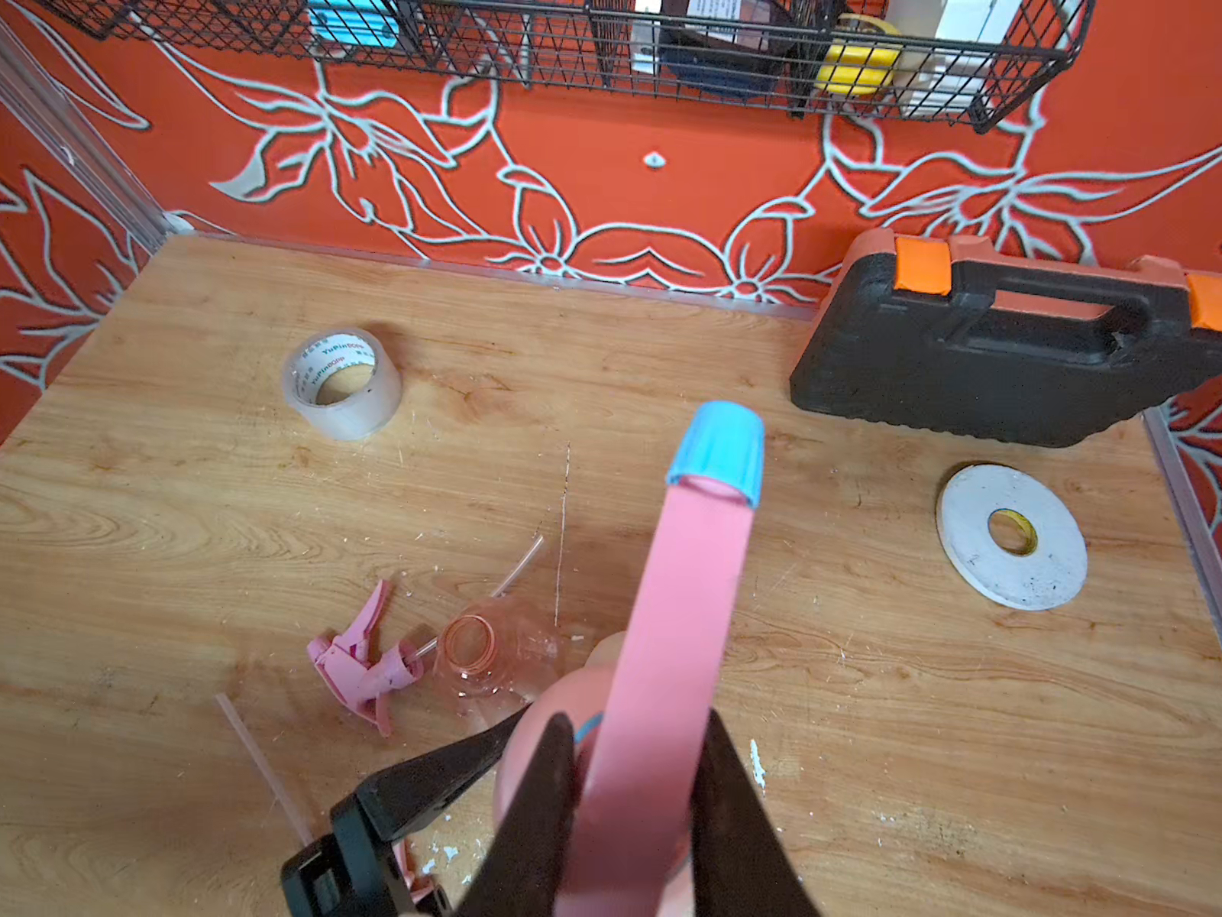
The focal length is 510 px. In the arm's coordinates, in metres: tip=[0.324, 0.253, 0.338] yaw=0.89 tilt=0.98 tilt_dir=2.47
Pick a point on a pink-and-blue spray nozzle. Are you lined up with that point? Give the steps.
Pink-and-blue spray nozzle: at (680, 604)
Where the gripper would land if lowered straight down: (639, 739)
Error right in the picture ≈ 0.006 m
Error up in the picture ≈ 0.016 m
Picture right, in the arm's axes = (cos(yaw), sin(yaw)) = (cos(0.89), sin(0.89)) = (0.629, 0.777)
Picture up, in the arm's axes = (-sin(yaw), cos(yaw)) = (-0.777, 0.629)
Move = error right · picture right + error up · picture up = 0.006 · (0.629, 0.777) + 0.016 · (-0.777, 0.629) = (-0.009, 0.015) m
New position = tip + move = (0.324, 0.253) + (-0.009, 0.015) = (0.315, 0.268) m
Length of the move = √((-0.009)² + 0.015²) = 0.017 m
Lined up (within 0.02 m)? 0.017 < 0.02, so yes
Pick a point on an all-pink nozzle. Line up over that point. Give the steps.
All-pink nozzle: at (363, 671)
Where the gripper would land if lowered straight down: (639, 739)
Error right in the picture ≈ -0.211 m
Error up in the picture ≈ 0.051 m
Picture right, in the arm's axes = (cos(yaw), sin(yaw)) = (cos(0.89), sin(0.89)) = (0.629, 0.777)
Picture up, in the arm's axes = (-sin(yaw), cos(yaw)) = (-0.777, 0.629)
Move = error right · picture right + error up · picture up = -0.211 · (0.629, 0.777) + 0.051 · (-0.777, 0.629) = (-0.172, -0.132) m
New position = tip + move = (0.324, 0.253) + (-0.172, -0.132) = (0.152, 0.121) m
Length of the move = √((-0.172)² + (-0.132)²) = 0.217 m
Lined up already (within 0.02 m)? 0.217 ≥ 0.02, so no
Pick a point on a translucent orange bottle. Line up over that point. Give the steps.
Translucent orange bottle: at (499, 651)
Where the gripper would land if lowered straight down: (639, 739)
Error right in the picture ≈ -0.085 m
Error up in the picture ≈ 0.049 m
Picture right, in the arm's axes = (cos(yaw), sin(yaw)) = (cos(0.89), sin(0.89)) = (0.629, 0.777)
Picture up, in the arm's axes = (-sin(yaw), cos(yaw)) = (-0.777, 0.629)
Move = error right · picture right + error up · picture up = -0.085 · (0.629, 0.777) + 0.049 · (-0.777, 0.629) = (-0.092, -0.035) m
New position = tip + move = (0.324, 0.253) + (-0.092, -0.035) = (0.232, 0.218) m
Length of the move = √((-0.092)² + (-0.035)²) = 0.098 m
Lined up already (within 0.02 m)? 0.098 ≥ 0.02, so no
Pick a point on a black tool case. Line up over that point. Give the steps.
Black tool case: at (1021, 357)
Where the gripper would land if lowered straight down: (639, 739)
Error right in the picture ≈ 0.276 m
Error up in the picture ≈ 0.240 m
Picture right, in the arm's axes = (cos(yaw), sin(yaw)) = (cos(0.89), sin(0.89)) = (0.629, 0.777)
Picture up, in the arm's axes = (-sin(yaw), cos(yaw)) = (-0.777, 0.629)
Move = error right · picture right + error up · picture up = 0.276 · (0.629, 0.777) + 0.240 · (-0.777, 0.629) = (-0.013, 0.365) m
New position = tip + move = (0.324, 0.253) + (-0.013, 0.365) = (0.311, 0.618) m
Length of the move = √((-0.013)² + 0.365²) = 0.365 m
Lined up already (within 0.02 m)? 0.365 ≥ 0.02, so no
